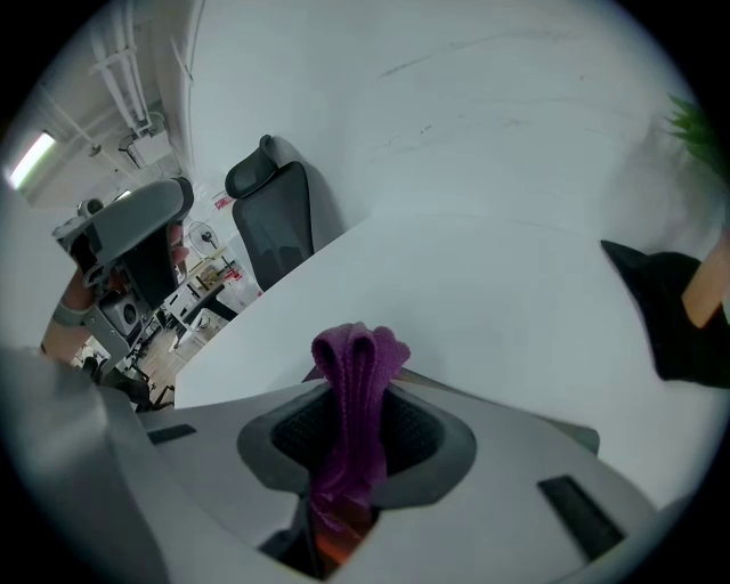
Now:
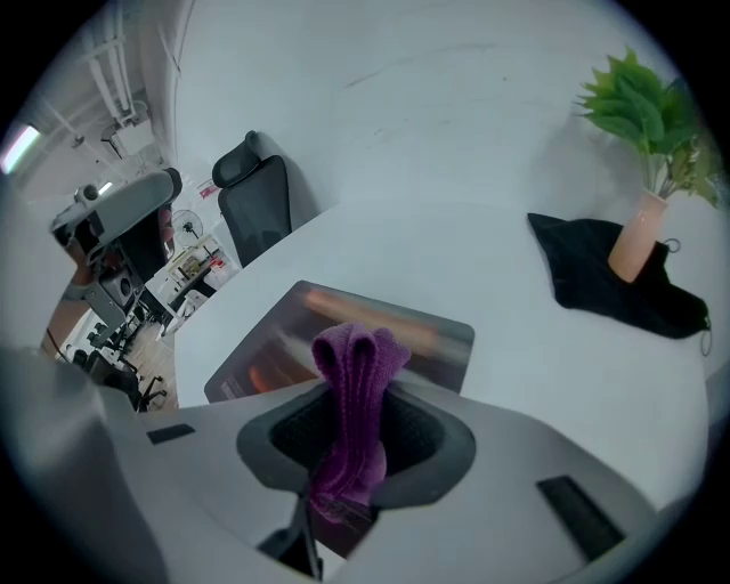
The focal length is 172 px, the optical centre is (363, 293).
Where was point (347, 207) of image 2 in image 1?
[381, 221]
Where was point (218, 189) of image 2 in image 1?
[232, 200]
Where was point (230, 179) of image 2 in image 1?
[245, 189]
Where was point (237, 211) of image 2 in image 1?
[253, 224]
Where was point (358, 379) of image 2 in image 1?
on the gripper
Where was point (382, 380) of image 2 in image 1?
on the gripper
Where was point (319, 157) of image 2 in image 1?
[347, 163]
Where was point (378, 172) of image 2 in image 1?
[422, 180]
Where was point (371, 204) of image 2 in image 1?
[412, 219]
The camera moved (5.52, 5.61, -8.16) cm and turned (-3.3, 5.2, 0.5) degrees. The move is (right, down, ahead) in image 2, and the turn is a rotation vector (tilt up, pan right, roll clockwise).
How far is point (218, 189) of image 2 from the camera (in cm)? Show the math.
In image 1: (232, 200)
Lens distortion: too large to triangulate
Depth ≈ 93.1 cm
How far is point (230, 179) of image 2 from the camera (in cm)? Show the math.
In image 1: (245, 189)
Lens distortion: too large to triangulate
Depth ≈ 60.1 cm
